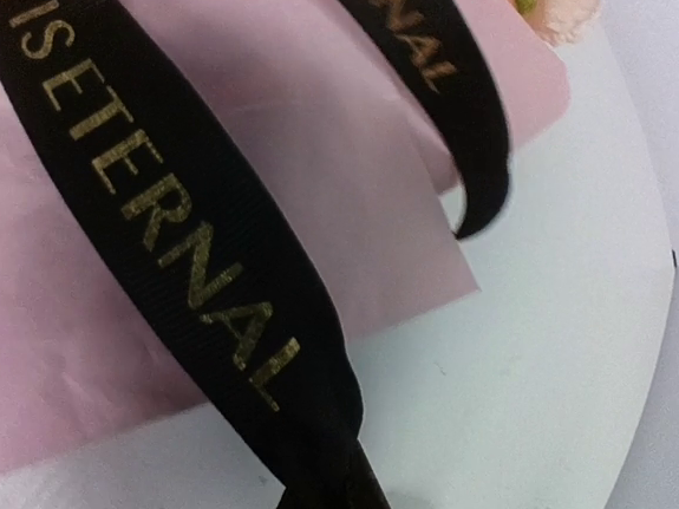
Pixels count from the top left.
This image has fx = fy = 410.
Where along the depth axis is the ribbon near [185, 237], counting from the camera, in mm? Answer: ~67 millimeters
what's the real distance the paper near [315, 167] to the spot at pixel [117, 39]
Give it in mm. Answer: ~53 millimeters
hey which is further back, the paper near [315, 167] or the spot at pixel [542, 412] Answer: the spot at pixel [542, 412]
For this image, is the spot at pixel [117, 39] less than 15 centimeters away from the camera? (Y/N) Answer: Y
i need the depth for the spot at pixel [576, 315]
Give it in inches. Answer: ~9 inches
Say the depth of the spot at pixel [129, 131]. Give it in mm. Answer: ~62 millimeters
